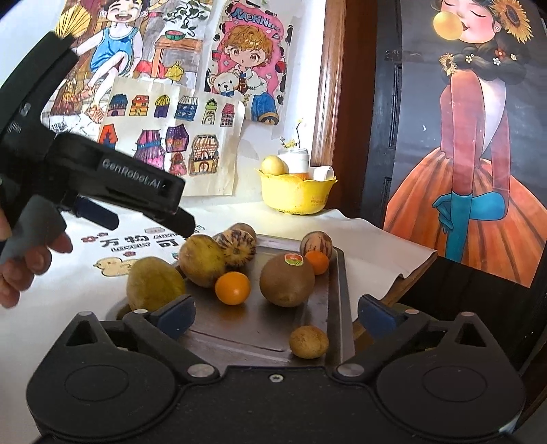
Is it the case that the metal tray at [259, 331] is closer to the camera than the painted poster at [479, 153]?

yes

Estimate how far point [367, 274] lies from the yellow bowl at [297, 196] in the physical scene. Measure in cm. Tell me briefly.

It comes to 31.2 centimeters.

Please report the distance between the lens and the yellow bowl at [297, 196]. Measure in cm. Tell me briefly.

Looks like 60.4 centimeters.

quick check: point [413, 264] or point [436, 336] closer to cam? Tell me briefly.

The nearer one is point [436, 336].

How far back from the lens is the little brown fruit at [308, 341] (cm)? Tell me briefly.

17.6 centimeters from the camera.

camera to point [133, 59] distance pls
Measure in cm. Tell me briefly.

38.8 centimeters from the camera.

Work out whether point [254, 77] or point [367, 274] is the more distant one. Tell me briefly.

Point [254, 77] is the more distant one.

In this photo, does point [132, 188] lie less than 25 centimeters from the point the shot was taken from?

yes

